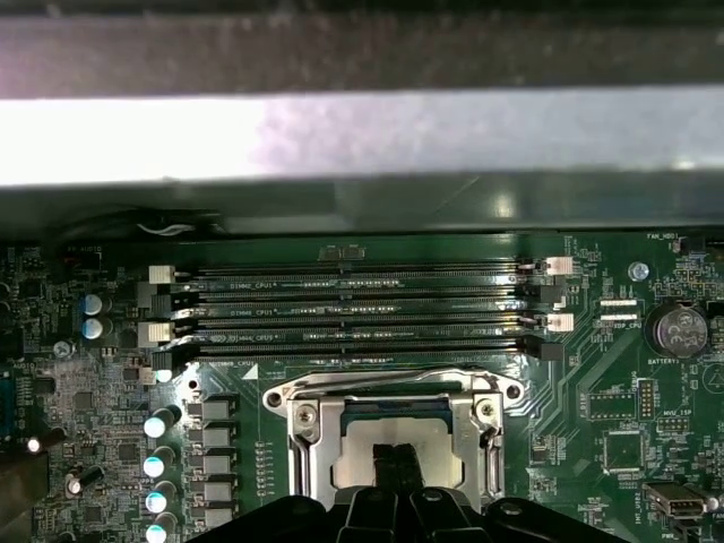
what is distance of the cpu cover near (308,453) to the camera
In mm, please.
Looks like 171 mm.
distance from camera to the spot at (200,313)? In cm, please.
Looks like 17.2 cm.
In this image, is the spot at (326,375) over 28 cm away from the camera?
no
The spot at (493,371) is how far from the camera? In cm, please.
17.6 cm or so.
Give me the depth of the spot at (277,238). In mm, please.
Somewhere near 176 mm.
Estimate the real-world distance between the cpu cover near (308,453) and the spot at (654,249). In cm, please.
Approximately 15.9 cm.
